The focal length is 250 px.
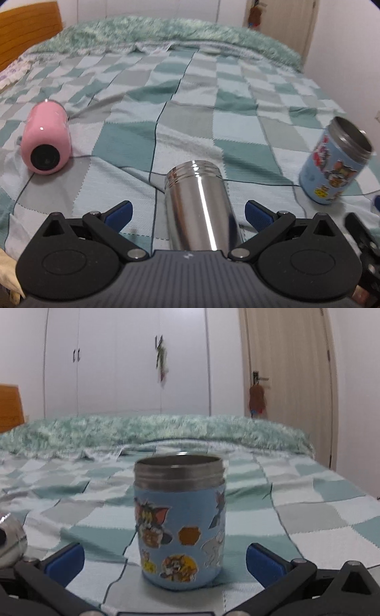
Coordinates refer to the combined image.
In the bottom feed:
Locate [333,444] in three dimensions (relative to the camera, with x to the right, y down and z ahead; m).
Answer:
(1.332, -0.188, 2.042)

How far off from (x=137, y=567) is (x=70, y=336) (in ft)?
8.589

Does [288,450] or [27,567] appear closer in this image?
[27,567]

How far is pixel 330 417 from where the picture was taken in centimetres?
200.9

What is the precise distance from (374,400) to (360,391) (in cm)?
21.3

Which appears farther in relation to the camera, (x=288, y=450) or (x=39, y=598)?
(x=288, y=450)

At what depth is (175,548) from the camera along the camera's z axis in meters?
0.181

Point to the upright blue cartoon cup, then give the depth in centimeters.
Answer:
(180,526), 17.9 centimeters

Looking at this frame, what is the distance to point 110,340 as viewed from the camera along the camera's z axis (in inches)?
81.99

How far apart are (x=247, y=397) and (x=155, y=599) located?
2060mm

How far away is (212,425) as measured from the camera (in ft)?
3.302

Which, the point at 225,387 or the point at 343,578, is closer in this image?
the point at 343,578

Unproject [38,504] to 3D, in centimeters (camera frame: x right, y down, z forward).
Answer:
(-28.4, 7.5, 40.0)

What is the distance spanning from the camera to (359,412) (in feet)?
5.497

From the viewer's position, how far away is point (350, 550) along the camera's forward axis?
0.731 ft

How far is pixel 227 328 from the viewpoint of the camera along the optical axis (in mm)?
1980

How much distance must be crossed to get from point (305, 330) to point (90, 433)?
206.3cm

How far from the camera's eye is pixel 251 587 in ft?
0.611
